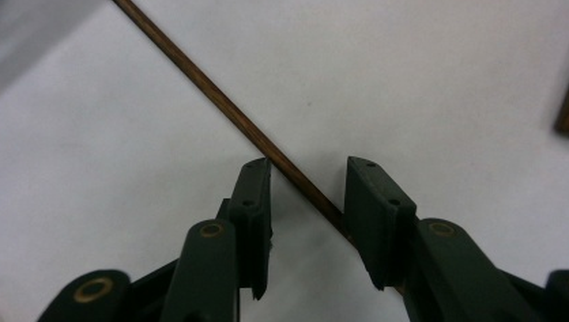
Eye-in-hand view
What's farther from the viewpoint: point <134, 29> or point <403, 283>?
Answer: Point <134, 29>
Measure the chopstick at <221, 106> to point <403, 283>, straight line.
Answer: 0.079 metres
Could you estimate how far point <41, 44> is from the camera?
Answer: 0.100 metres
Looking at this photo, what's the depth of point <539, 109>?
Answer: 0.113 metres
